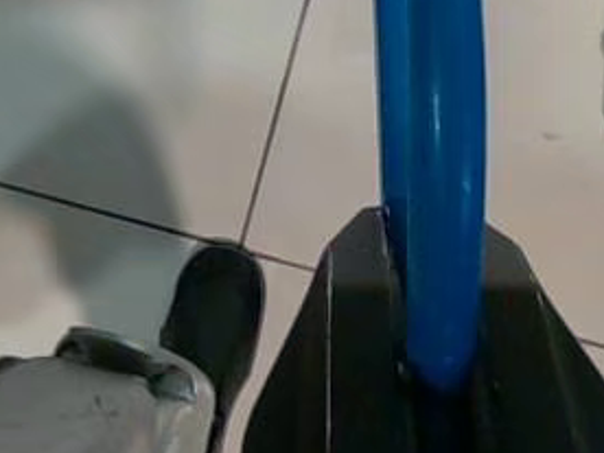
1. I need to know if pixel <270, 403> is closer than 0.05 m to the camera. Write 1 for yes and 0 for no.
0
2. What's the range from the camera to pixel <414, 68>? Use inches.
2.5 in.
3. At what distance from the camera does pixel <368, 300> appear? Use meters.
The camera is 0.080 m from pixel <368, 300>.
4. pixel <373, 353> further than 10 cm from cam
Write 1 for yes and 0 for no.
0
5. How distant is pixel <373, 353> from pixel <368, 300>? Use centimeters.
Looks like 0.7 cm.
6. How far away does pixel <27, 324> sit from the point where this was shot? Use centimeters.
Approximately 66.4 cm.
